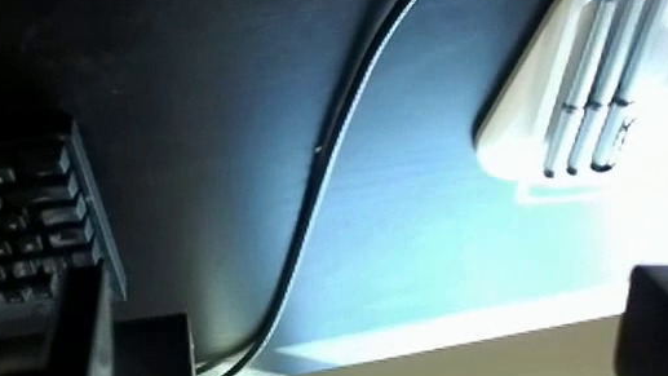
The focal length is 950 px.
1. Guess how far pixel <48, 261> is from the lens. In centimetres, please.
56 centimetres.
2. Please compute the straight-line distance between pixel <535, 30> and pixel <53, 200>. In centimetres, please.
28 centimetres.
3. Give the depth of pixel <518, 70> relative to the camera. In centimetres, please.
55 centimetres.
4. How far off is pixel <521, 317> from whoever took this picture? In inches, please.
31 inches.
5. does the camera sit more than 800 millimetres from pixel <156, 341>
No.
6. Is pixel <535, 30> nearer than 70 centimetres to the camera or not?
Yes.
